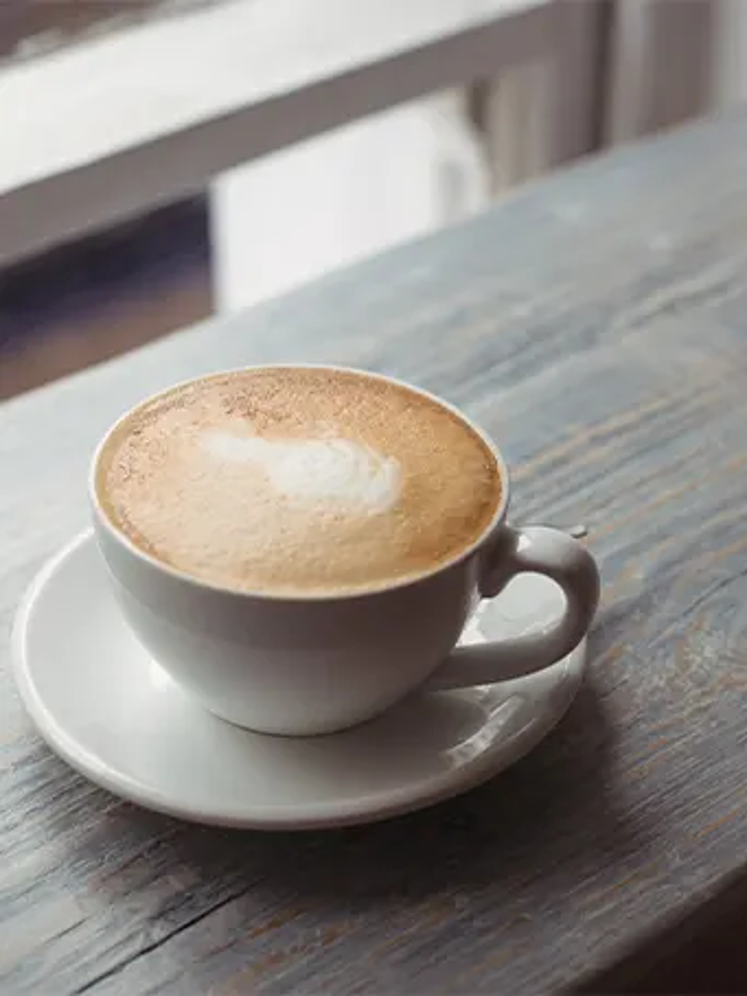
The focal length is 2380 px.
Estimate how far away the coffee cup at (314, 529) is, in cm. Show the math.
Opposite edges: (101, 548), (589, 551)
True size ~ 11.5 cm
Apparent size = sqrt((589 - 101)**2 + (551 - 548)**2) = 488 px
Distance from the camera = focal length * true size / apparent size = 2380 * 11.5 / 488 = 56.1 cm
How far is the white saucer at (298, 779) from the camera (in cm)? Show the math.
Opposite edges: (10, 650), (571, 704)
True size ~ 13.6 cm
Apparent size = sqrt((571 - 10)**2 + (704 - 650)**2) = 564 px
Distance from the camera = focal length * true size / apparent size = 2380 * 13.6 / 564 = 57.4 cm
